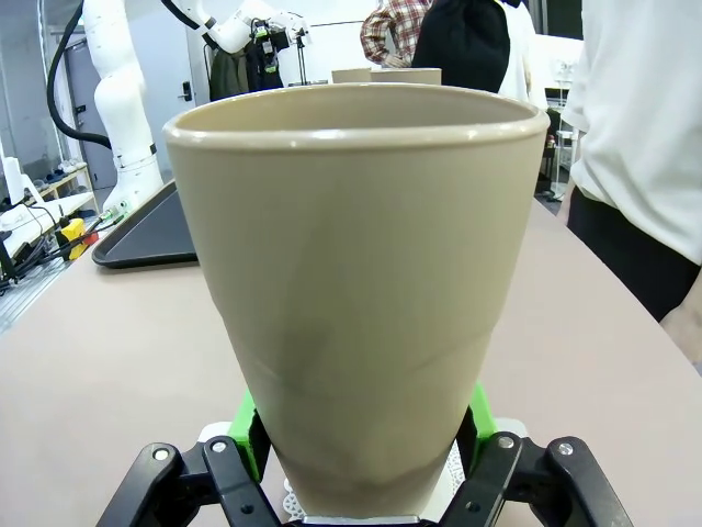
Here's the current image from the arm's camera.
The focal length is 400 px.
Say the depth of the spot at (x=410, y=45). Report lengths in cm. Along the camera's viewing axis, the spot at (x=410, y=45) is 192.4 centimetres out.
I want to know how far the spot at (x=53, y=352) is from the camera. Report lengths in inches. The distance between the lens and the spot at (x=53, y=352) is 10.5 inches.
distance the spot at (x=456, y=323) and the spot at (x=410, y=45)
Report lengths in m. The real-world distance between the spot at (x=456, y=323) and the spot at (x=410, y=45) is approximately 2.265 metres.
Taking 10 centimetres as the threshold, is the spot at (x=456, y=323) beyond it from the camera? No
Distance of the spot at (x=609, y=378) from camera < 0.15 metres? No
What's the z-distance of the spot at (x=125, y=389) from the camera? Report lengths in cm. Relative to the camera, the spot at (x=125, y=389) sits at a depth of 23.0 centimetres.
